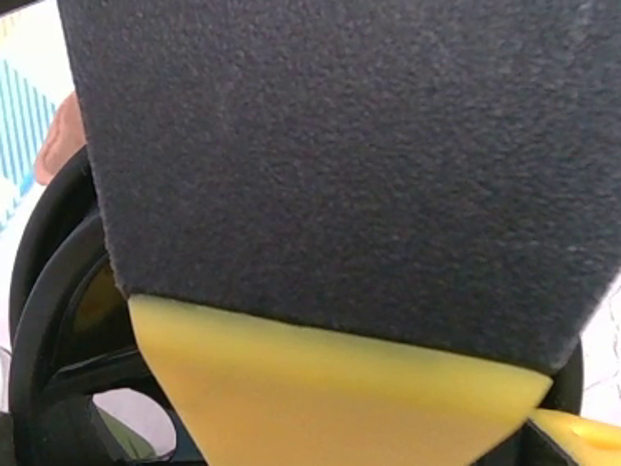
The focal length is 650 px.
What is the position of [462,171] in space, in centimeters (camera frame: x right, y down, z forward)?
(1.1, -0.5, 5.0)

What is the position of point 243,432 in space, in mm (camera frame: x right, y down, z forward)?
(-6, 19, 62)

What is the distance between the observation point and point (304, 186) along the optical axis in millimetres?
51

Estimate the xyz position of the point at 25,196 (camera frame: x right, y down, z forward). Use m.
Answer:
(-0.261, -0.033, 0.578)

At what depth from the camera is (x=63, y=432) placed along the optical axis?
9.9 centimetres

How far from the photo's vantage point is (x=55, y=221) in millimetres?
100

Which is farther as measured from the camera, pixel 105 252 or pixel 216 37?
pixel 105 252

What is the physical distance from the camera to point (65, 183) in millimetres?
99

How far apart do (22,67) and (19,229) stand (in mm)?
150

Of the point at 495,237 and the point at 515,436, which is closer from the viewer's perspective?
the point at 495,237

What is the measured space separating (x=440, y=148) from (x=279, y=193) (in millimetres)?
13

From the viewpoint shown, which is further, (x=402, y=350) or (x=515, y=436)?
(x=515, y=436)

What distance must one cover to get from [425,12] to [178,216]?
0.98 inches

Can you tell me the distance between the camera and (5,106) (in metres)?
0.558

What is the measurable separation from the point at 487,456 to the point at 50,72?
1.973 ft

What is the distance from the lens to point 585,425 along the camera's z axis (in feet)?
0.286

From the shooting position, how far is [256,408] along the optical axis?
58 mm

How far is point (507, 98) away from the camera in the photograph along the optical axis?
1.95 inches

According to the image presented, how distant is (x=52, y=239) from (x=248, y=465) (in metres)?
0.053

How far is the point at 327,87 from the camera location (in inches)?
1.98
